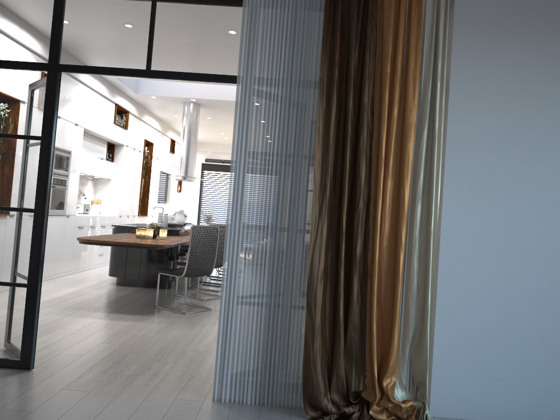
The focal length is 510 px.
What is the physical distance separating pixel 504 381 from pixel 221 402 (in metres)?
1.79

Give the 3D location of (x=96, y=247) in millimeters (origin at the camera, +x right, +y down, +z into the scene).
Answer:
(-3318, 676, 9193)

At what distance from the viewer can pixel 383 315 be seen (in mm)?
3151

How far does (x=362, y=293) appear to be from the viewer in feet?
10.3

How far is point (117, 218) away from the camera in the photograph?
1016cm

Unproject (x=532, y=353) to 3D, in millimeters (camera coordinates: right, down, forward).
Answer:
(1595, 907, 3224)

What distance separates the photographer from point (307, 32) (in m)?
3.27

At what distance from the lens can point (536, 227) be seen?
10.6 ft

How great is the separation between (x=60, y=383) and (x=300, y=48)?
2680 mm

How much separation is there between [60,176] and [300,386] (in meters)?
5.72

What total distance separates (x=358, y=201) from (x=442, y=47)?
114 centimetres

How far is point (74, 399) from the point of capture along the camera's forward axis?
10.1ft

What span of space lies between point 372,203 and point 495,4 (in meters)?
1.54

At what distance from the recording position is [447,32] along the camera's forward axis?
3.21 metres

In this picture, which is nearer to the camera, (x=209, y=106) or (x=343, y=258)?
(x=343, y=258)

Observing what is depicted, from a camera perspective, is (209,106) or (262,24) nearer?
(262,24)

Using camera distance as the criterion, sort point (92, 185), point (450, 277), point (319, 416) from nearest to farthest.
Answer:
1. point (319, 416)
2. point (450, 277)
3. point (92, 185)

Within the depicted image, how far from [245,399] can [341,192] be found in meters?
1.43

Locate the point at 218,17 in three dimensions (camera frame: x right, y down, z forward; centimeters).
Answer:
(-44, -136, 354)

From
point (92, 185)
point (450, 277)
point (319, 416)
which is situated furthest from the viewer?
point (92, 185)

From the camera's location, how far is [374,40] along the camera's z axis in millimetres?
3204

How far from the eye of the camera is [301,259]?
3.22 metres
